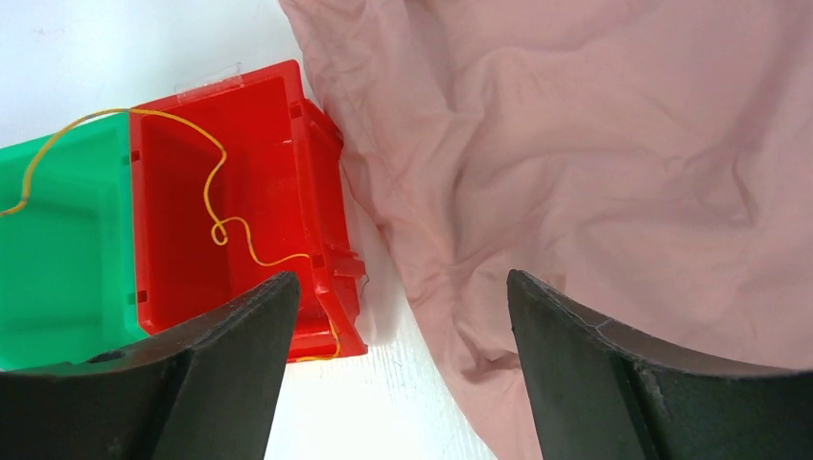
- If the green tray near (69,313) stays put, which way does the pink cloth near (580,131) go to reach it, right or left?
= left
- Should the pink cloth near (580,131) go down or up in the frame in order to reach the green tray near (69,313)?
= down
